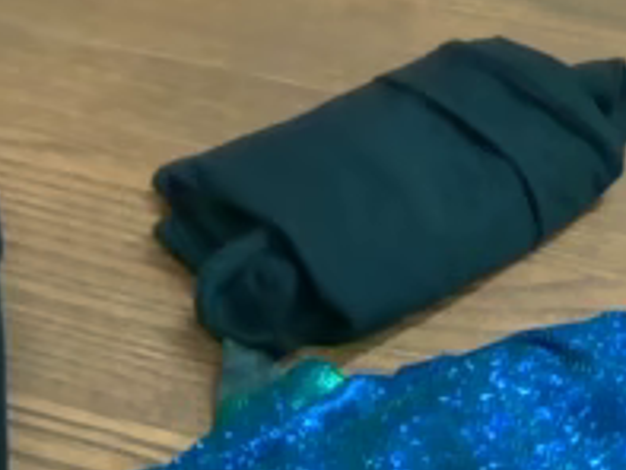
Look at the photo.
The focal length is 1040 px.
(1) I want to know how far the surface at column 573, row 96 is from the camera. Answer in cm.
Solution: Estimated at 42.0 cm.
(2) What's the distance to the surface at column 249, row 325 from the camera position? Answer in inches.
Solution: Somewhere near 12.7 in.
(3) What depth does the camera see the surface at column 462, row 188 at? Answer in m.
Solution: About 0.372 m.
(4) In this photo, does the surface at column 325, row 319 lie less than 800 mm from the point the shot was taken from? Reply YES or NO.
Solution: YES
